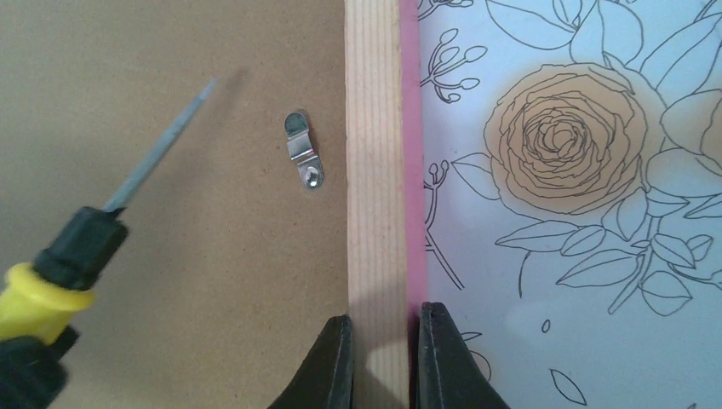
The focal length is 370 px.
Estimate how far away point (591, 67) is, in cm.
9.0
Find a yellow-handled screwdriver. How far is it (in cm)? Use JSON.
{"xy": [46, 294], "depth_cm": 8.5}
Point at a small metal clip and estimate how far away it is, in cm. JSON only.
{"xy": [301, 153], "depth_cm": 11.1}
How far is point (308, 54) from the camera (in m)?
0.113
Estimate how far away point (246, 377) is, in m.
0.118
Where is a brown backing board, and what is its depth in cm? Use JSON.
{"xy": [221, 287], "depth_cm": 12.2}
